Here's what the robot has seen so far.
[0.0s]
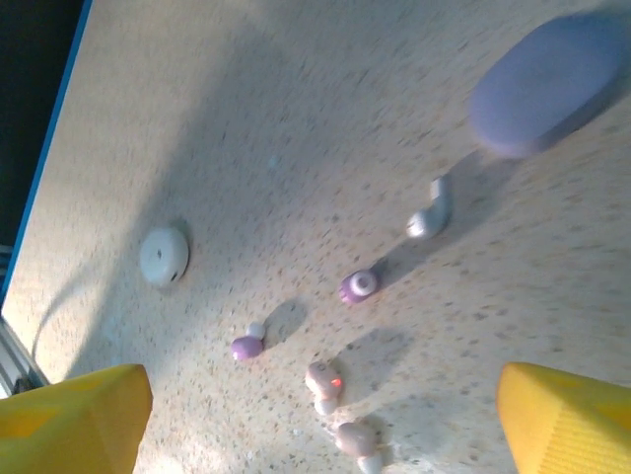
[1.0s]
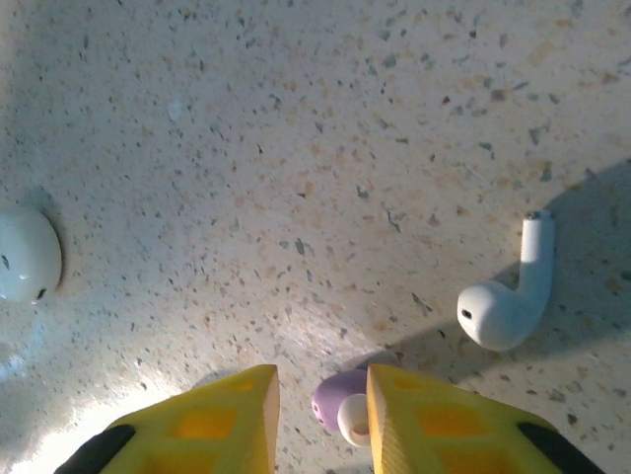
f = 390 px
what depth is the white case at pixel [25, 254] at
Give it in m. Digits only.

0.177

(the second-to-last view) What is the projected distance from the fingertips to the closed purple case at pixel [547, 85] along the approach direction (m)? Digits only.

0.094

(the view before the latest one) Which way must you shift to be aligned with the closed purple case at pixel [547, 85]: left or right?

right

